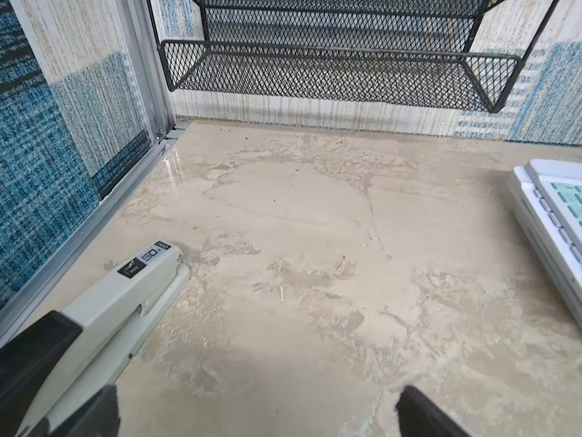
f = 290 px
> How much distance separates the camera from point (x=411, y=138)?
38.4 cm
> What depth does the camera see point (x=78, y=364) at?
15.5 cm
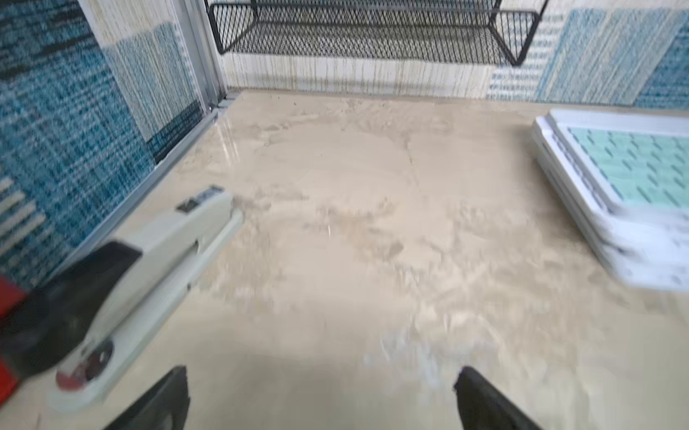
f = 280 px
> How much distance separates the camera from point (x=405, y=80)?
41.9 cm
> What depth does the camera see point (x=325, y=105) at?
37.1 cm
